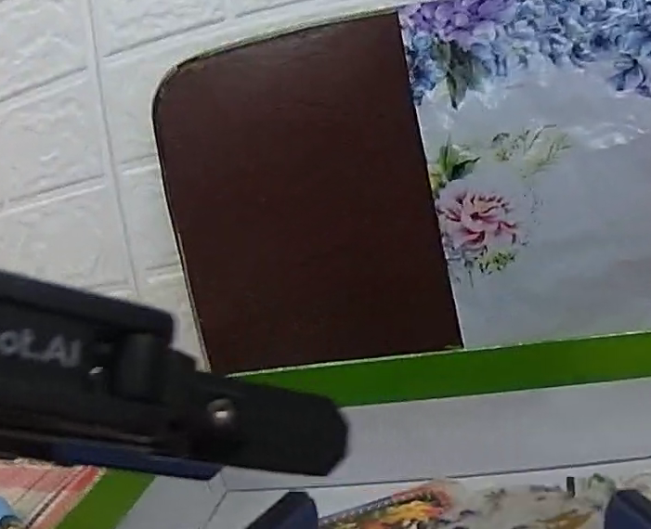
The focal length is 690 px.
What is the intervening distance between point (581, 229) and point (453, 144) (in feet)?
0.284

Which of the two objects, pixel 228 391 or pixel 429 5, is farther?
pixel 429 5

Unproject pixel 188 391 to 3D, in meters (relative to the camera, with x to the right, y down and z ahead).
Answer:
(-0.024, 0.021, 0.115)

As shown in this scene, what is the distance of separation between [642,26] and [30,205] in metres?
0.423

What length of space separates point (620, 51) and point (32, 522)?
445mm

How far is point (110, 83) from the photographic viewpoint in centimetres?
44.6

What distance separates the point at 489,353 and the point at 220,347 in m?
0.203

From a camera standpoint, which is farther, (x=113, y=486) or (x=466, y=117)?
(x=466, y=117)

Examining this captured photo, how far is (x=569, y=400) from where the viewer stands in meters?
0.298

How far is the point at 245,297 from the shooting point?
434mm

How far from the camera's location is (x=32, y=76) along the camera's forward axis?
459mm

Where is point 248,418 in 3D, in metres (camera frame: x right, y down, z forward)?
(-0.015, 0.028, 0.125)

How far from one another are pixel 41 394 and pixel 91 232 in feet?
1.333

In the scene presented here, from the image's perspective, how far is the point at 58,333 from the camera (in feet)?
0.297

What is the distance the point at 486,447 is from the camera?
0.313 meters

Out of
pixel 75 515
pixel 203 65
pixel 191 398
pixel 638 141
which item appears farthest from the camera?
pixel 203 65

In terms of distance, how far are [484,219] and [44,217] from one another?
0.312 meters

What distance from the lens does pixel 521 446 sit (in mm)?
308

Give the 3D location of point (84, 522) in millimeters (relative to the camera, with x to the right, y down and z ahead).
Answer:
(-98, 95, 245)

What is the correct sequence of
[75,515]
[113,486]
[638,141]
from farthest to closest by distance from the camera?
[638,141] > [113,486] > [75,515]

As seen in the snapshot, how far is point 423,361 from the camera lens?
0.314 m

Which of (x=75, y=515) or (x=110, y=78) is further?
(x=110, y=78)

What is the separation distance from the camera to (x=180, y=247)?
0.443m
